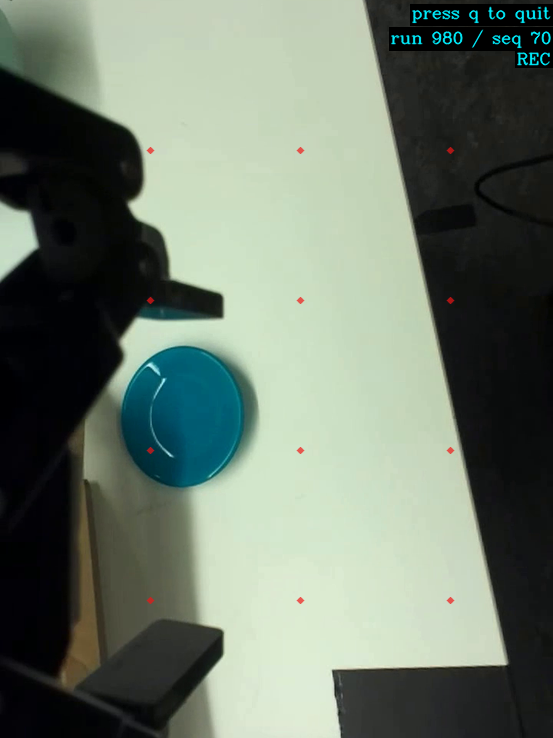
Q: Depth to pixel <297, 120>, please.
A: The camera is 41.7 cm from pixel <297, 120>.
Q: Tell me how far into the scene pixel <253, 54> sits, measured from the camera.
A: That's 43.6 cm.
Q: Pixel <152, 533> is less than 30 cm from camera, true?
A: No
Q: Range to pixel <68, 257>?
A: Estimated at 11.5 cm.
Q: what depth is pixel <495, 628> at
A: The camera is 33.4 cm from pixel <495, 628>.
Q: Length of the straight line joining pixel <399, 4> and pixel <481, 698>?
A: 143.6 cm
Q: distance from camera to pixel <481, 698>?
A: Around 33.2 cm.
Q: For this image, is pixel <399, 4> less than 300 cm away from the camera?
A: Yes
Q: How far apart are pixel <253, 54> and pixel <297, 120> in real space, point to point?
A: I get 7.1 cm.
